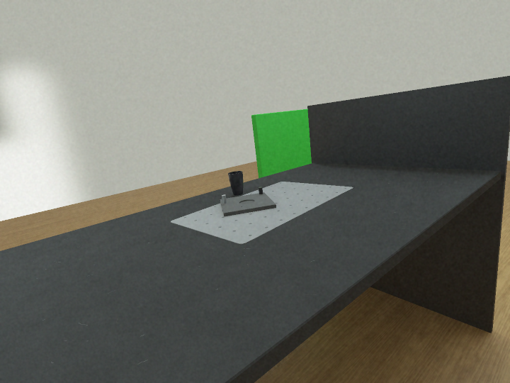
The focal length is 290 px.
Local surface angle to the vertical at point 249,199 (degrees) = 87
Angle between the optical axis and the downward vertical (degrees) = 76
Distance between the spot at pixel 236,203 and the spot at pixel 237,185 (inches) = 6
